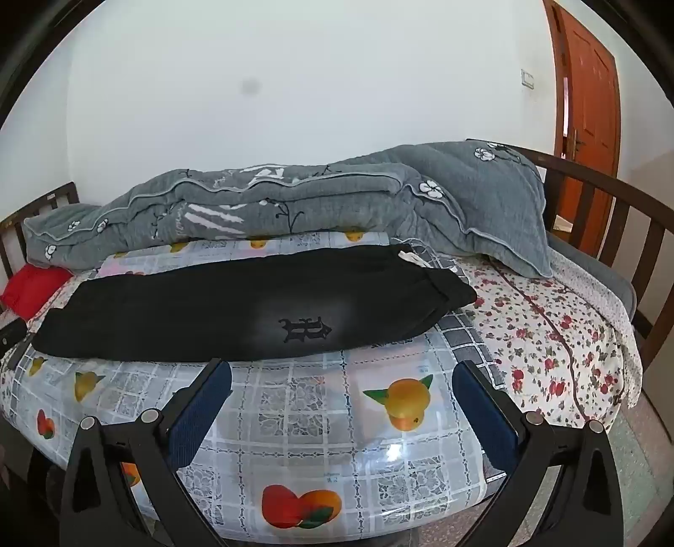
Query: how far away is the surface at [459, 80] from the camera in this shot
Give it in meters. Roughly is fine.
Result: ~0.70 meters
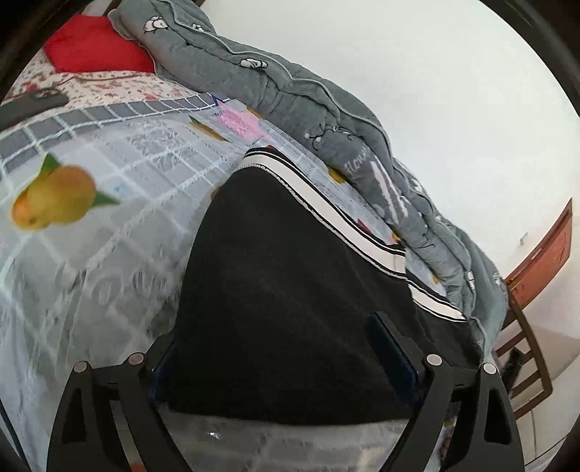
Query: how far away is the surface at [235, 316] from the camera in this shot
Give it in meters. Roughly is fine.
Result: ~0.11 meters
